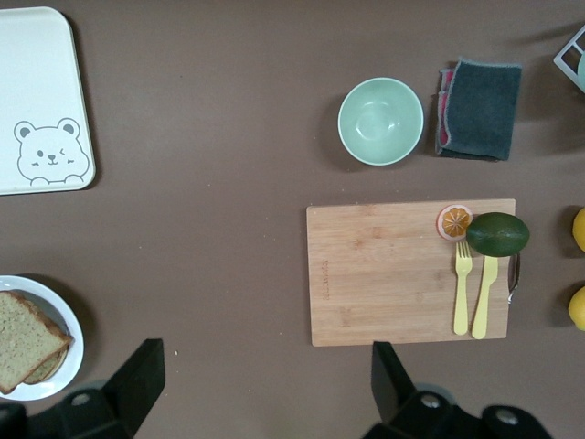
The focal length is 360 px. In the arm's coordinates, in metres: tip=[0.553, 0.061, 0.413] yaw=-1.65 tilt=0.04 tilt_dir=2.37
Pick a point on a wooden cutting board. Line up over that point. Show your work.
Wooden cutting board: pixel (382, 278)
Going straight down, the gripper lands at: (292, 220)
Error right in the picture ≈ 0.146 m
Error up in the picture ≈ -0.096 m
Picture right, in the arm's axes = (cos(yaw), sin(yaw)) = (cos(-1.65), sin(-1.65)) = (-0.079, -0.997)
Picture up, in the arm's axes = (-sin(yaw), cos(yaw)) = (0.997, -0.079)
Move = error right × picture right + error up × picture up = 0.146 × (-0.079, -0.997) + (-0.096) × (0.997, -0.079) = (-0.107, -0.138) m
Target = tip + move = (0.553, 0.061) + (-0.107, -0.138) = (0.446, -0.077) m
Distance to move = √((-0.107)² + (-0.138)²) = 0.175 m
Lined up to begin with (within 0.02 m)? 0.175 ≥ 0.02, so no
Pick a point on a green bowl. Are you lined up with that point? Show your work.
Green bowl: pixel (380, 113)
Going straight down, the gripper lands at: (292, 220)
Error right in the picture ≈ 0.135 m
Error up in the picture ≈ 0.162 m
Picture right, in the arm's axes = (cos(yaw), sin(yaw)) = (cos(-1.65), sin(-1.65)) = (-0.079, -0.997)
Picture up, in the arm's axes = (-sin(yaw), cos(yaw)) = (0.997, -0.079)
Move = error right × picture right + error up × picture up = 0.135 × (-0.079, -0.997) + 0.162 × (0.997, -0.079) = (0.151, -0.147) m
Target = tip + move = (0.553, 0.061) + (0.151, -0.147) = (0.704, -0.086) m
Distance to move = √(0.151² + (-0.147)²) = 0.211 m
Lined up (within 0.02 m)? 0.211 ≥ 0.02, so no
